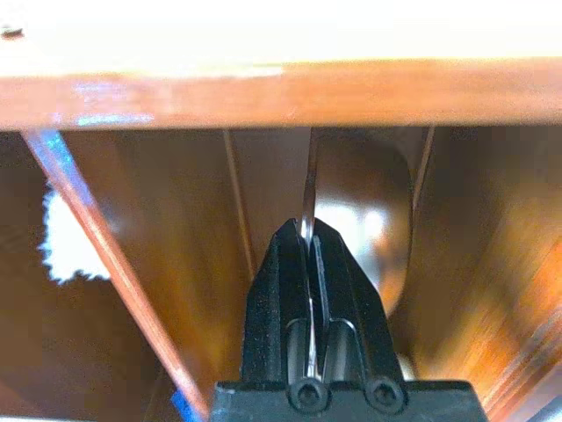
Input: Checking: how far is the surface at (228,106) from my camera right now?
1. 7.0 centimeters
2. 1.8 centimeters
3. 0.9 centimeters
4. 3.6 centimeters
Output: 1.
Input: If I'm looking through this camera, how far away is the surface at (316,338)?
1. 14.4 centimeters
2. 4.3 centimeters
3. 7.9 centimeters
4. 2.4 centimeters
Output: 3.
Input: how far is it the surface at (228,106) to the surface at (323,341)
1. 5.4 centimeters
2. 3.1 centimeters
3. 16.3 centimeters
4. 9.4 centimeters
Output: 1.
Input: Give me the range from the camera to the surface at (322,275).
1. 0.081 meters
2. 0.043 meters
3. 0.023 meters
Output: 1.
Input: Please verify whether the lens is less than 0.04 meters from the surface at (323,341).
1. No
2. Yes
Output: 1.
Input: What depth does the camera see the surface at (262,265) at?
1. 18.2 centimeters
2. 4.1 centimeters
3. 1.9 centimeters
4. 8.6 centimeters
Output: 4.
